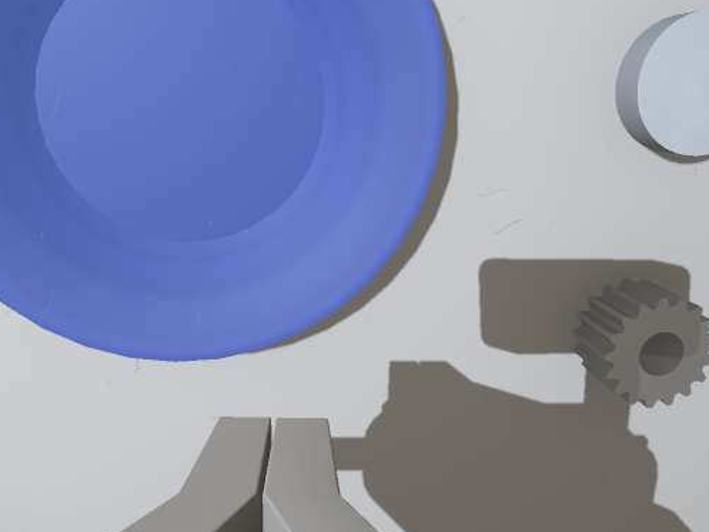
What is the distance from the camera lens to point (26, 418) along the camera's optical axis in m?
0.212

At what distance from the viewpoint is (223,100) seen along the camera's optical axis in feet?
0.619

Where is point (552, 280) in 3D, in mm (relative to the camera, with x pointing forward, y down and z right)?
(227, 5, 74)

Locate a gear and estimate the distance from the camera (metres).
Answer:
[624,335], 0.211 metres

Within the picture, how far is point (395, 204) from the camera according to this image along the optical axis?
19.0 cm

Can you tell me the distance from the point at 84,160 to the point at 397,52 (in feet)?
0.342

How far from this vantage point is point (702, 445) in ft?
0.845

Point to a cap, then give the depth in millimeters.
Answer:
(694,82), 200 millimeters

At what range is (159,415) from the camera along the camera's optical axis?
0.720ft

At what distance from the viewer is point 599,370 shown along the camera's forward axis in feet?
0.716

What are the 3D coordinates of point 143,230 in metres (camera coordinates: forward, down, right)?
(0.196, -0.012, -0.070)

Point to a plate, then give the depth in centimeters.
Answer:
(163, 110), 18.7 centimeters

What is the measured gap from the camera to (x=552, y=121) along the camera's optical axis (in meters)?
0.210

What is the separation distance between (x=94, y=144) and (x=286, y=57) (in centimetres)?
6.7

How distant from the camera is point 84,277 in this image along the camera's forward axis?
188mm
